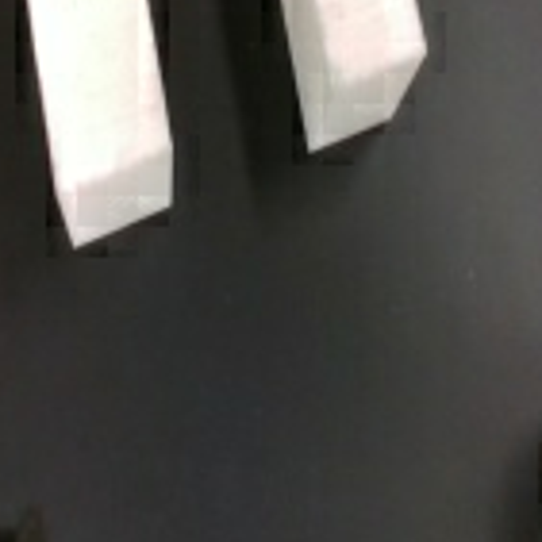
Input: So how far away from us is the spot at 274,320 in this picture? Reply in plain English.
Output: The camera sees the spot at 274,320 at a depth of 7.6 inches.
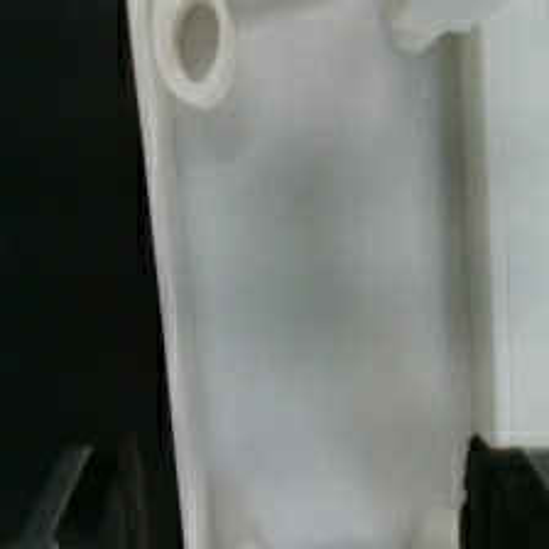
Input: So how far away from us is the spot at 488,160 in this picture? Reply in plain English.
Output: The camera sees the spot at 488,160 at a depth of 6.4 inches.
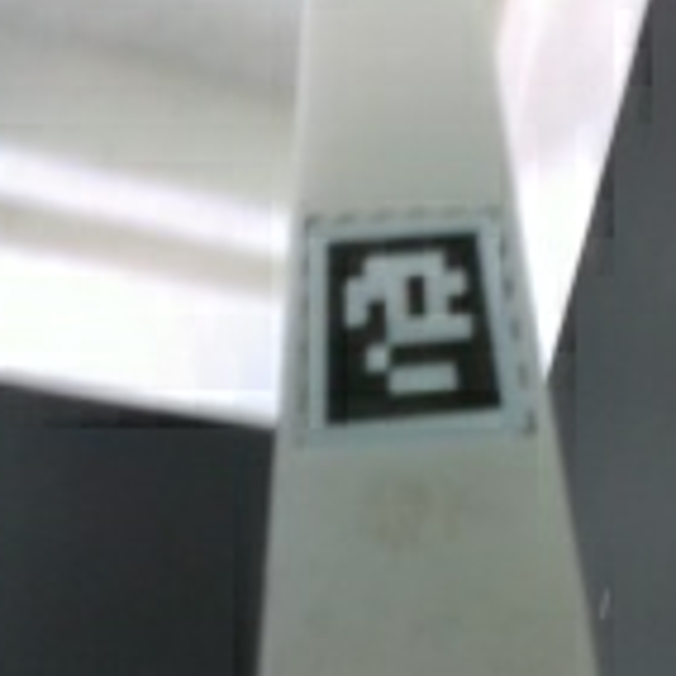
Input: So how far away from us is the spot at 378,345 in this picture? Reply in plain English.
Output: The camera sees the spot at 378,345 at a depth of 3.7 inches.
